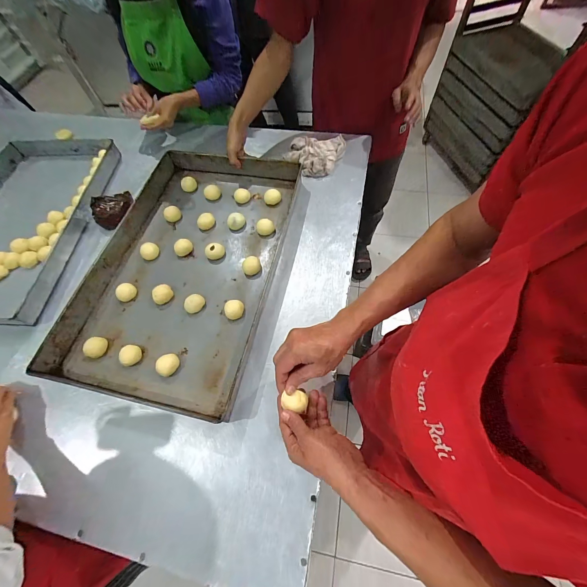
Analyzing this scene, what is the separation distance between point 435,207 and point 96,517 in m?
2.201

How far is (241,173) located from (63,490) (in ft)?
2.642

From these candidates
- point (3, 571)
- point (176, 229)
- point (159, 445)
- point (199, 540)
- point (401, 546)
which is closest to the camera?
point (401, 546)

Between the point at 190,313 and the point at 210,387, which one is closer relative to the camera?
the point at 210,387

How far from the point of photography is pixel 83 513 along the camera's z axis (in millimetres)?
476

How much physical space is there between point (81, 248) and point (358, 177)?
79.2 centimetres

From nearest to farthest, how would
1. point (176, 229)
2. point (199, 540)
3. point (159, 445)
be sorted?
point (199, 540), point (159, 445), point (176, 229)

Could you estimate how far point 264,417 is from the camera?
527mm

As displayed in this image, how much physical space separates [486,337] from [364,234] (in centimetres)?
131.3

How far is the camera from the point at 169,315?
0.647 metres

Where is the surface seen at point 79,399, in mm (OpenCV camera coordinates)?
(-438, 218, 569)

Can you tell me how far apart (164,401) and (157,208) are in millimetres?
530

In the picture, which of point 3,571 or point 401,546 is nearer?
point 401,546

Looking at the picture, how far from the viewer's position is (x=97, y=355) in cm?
60.2

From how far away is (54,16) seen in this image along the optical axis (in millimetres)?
1807

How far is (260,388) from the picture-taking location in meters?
0.555

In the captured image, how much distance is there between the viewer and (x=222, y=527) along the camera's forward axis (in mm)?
456

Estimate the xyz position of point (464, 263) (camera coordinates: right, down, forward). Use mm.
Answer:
(261, -45, 426)

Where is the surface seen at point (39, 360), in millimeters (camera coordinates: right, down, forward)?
(-511, 135, 560)

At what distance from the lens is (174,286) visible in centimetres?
66.9

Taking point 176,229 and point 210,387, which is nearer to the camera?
point 210,387

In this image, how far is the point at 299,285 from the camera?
0.646 m

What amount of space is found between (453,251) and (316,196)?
44.9 cm
